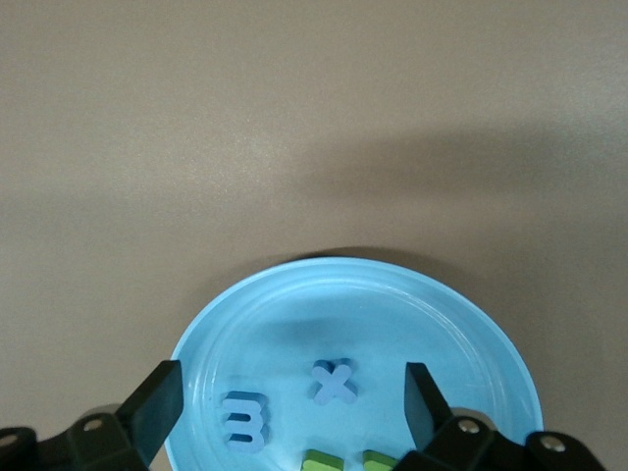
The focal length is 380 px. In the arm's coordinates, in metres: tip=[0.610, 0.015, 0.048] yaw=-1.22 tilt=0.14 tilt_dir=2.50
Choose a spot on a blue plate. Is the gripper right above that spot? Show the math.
Blue plate: at (378, 314)
Going straight down, the gripper lands at: (309, 336)
Gap right in the image ≈ 0.038 m
Gap up in the image ≈ 0.014 m
Image right, in the arm's axes = (cos(yaw), sin(yaw)) = (cos(-1.22), sin(-1.22)) = (0.344, -0.939)
Image up, in the arm's axes = (-sin(yaw), cos(yaw)) = (0.939, 0.344)
Move = gap right · image right + gap up · image up = 0.038 · (0.344, -0.939) + 0.014 · (0.939, 0.344) = (0.026, -0.031) m
New position = tip + move = (0.610, 0.015) + (0.026, -0.031) = (0.636, -0.016) m
Distance to move = √(0.026² + (-0.031)²) = 0.040 m
Lined up (within 0.02 m)? 0.040 ≥ 0.02, so no
